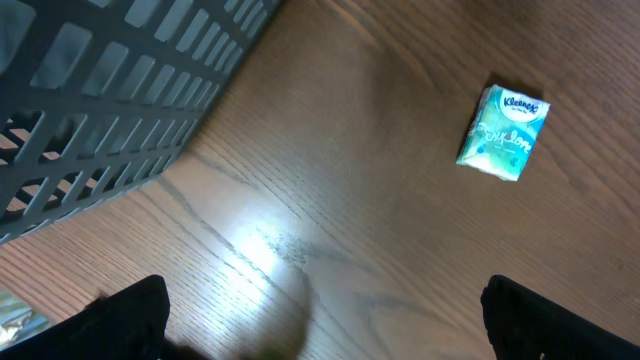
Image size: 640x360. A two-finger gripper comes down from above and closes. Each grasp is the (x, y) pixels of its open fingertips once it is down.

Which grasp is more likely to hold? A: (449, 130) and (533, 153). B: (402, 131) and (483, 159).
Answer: A

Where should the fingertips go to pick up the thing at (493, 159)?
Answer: [[449, 129], [541, 138]]

